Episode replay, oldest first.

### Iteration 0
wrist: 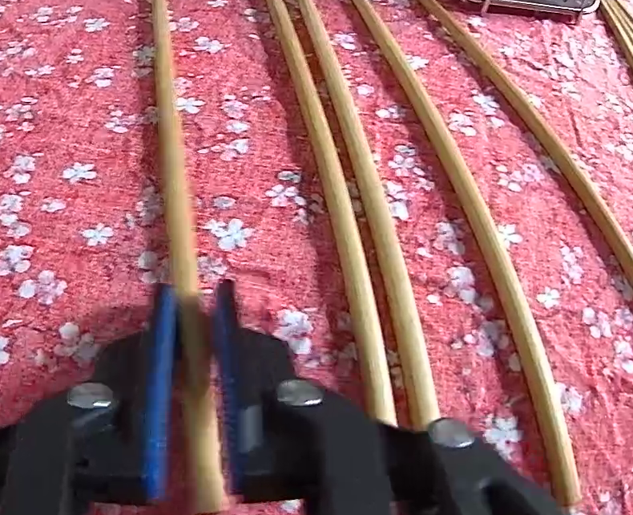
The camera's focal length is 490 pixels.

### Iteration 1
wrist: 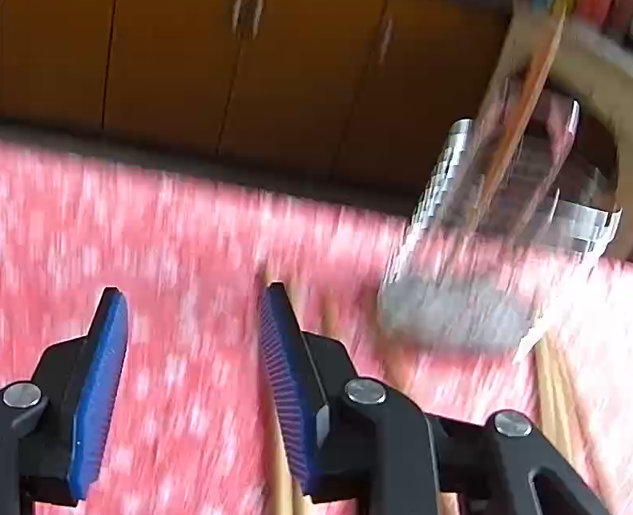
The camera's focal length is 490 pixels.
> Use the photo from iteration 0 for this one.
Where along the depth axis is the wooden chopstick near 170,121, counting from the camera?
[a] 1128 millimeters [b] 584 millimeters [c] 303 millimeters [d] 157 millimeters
d
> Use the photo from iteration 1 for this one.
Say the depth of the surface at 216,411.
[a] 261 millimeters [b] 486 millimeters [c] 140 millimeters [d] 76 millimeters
a

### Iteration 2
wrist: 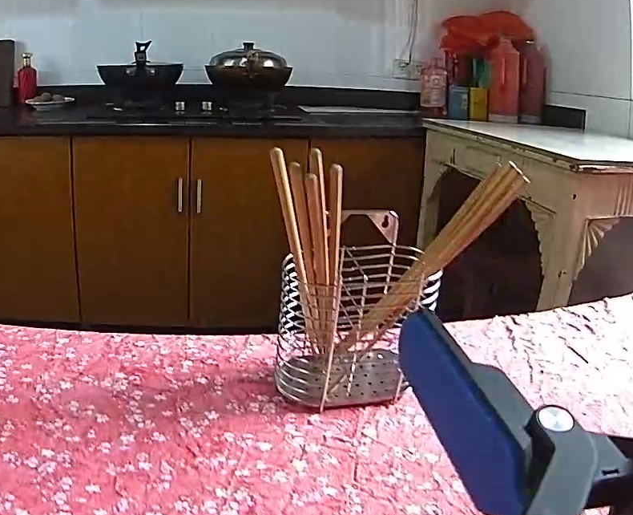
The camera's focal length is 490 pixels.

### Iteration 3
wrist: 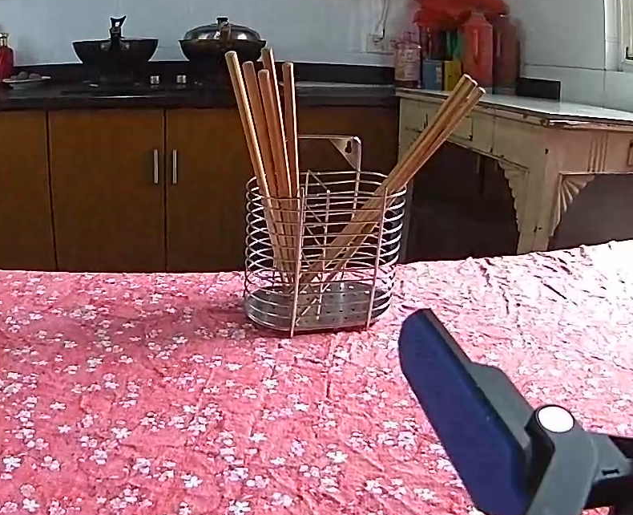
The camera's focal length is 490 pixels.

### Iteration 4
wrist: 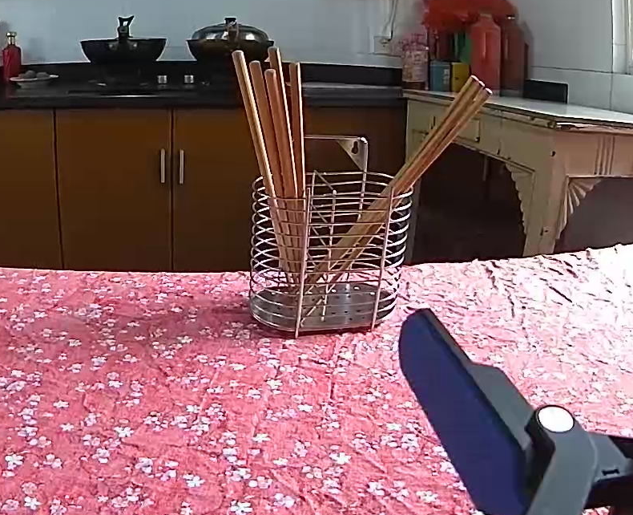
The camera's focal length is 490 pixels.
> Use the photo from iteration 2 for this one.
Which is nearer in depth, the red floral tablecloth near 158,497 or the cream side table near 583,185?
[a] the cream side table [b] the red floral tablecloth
b
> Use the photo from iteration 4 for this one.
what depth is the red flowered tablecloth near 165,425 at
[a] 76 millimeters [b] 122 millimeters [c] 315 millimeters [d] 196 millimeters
c
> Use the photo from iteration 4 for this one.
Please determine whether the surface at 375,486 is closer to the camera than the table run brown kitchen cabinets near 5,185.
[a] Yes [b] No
a
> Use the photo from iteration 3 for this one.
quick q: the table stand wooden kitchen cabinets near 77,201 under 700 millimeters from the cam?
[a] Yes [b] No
b
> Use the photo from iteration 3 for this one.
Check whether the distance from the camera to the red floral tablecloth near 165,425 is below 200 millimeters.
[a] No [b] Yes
a
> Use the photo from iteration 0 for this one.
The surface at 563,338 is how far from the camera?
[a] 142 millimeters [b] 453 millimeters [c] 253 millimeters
a
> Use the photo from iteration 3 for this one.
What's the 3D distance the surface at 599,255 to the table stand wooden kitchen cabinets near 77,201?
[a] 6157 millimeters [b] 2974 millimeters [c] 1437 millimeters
c
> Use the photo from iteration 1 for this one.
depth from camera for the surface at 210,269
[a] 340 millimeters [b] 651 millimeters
a
